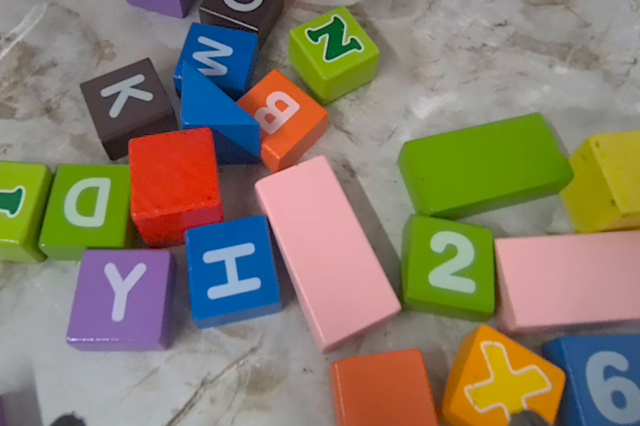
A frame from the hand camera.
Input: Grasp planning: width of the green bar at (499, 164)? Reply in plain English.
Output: I'd put it at 3.1 cm.
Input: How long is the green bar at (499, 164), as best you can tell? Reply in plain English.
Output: 6.4 cm end to end.
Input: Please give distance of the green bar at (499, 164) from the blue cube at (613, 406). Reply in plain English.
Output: roughly 8.2 cm
